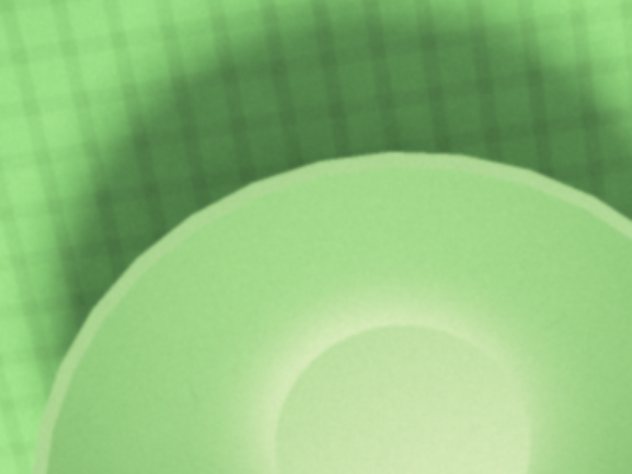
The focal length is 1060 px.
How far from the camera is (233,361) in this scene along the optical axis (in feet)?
0.890

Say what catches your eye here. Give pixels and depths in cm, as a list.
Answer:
- bowl (439,441): 27.8 cm

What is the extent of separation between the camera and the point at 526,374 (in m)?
0.273

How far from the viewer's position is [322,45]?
0.874ft

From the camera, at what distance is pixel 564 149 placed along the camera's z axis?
0.267m

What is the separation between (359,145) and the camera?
0.270 metres

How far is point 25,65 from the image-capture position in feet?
0.891

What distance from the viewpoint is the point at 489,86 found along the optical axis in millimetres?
266
